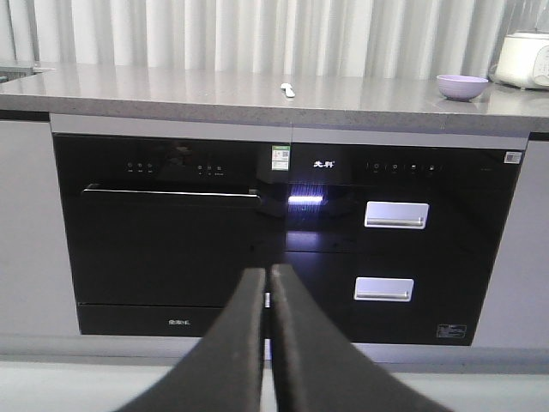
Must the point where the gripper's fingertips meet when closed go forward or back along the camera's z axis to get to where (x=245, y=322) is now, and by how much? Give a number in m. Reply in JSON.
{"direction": "back", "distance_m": 0.030}

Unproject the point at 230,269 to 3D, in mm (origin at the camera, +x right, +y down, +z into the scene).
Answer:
(-92, 221, 1154)

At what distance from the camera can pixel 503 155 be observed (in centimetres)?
103.8

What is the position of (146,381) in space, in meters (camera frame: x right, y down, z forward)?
(-0.347, 0.570, 1.259)

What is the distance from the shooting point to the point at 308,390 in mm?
63

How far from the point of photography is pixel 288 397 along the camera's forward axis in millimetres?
79

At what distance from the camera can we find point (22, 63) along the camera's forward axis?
1.53m

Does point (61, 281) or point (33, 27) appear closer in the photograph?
point (61, 281)

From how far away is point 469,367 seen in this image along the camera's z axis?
53.17 inches

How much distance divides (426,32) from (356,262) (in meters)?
0.94

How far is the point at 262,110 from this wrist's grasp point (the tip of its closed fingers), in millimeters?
888

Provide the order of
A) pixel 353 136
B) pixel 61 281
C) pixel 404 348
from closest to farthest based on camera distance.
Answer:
pixel 353 136, pixel 61 281, pixel 404 348

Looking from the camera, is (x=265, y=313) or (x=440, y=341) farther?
(x=440, y=341)

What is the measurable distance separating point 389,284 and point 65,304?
0.91 m

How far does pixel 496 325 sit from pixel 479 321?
0.06 m

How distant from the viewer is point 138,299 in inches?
47.58

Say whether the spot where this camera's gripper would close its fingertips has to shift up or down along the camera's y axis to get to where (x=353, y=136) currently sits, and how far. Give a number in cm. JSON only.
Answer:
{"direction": "up", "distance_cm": 15.4}

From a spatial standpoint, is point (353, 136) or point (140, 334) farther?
point (140, 334)

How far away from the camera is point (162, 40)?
5.203ft

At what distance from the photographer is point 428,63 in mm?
1608

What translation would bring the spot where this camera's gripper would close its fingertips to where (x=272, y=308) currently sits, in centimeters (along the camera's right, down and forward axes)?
(0.1, -0.4, -2.8)

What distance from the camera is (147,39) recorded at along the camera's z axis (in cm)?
155.5

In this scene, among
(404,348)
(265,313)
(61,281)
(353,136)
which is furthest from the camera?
(404,348)

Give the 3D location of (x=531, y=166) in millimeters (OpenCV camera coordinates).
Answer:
(657, -51, 1054)

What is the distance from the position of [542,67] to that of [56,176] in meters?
1.44

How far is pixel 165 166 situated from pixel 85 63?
0.78m

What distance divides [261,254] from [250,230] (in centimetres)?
8.1
